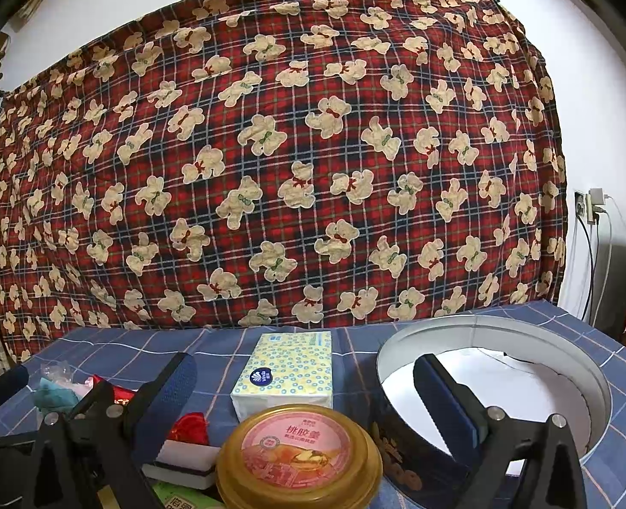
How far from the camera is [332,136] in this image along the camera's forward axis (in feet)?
1.298

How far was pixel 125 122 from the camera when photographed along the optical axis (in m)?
0.367

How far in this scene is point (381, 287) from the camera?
0.465m

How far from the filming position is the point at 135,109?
1.211 ft

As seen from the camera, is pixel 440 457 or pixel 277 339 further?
pixel 277 339

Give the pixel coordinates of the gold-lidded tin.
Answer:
(298, 460)

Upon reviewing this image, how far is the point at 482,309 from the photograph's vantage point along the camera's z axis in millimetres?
474

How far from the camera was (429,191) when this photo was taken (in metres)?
0.440

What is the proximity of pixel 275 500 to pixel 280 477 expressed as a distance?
0.67 inches

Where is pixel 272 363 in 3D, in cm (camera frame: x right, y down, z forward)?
(-4.1, 11.1, 25.0)

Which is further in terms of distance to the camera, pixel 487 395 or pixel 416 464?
pixel 487 395

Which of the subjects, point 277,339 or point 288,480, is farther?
point 277,339

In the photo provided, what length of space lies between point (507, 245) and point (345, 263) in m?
0.376

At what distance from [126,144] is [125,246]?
0.637ft

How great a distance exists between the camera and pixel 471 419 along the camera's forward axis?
2.25 inches

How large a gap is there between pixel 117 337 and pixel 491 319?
2.116ft

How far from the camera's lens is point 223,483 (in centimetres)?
11.4

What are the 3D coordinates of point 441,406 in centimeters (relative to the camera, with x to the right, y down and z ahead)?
(4.7, 5.3, 7.4)
